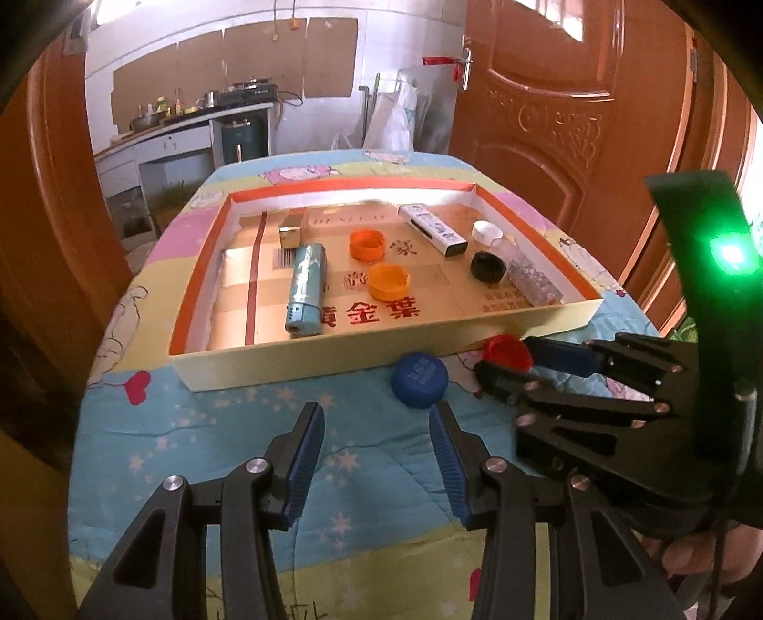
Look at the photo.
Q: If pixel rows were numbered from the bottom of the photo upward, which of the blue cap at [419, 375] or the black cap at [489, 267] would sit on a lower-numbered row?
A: the blue cap
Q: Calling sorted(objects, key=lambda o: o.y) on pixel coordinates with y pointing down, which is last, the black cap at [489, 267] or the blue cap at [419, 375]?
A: the blue cap
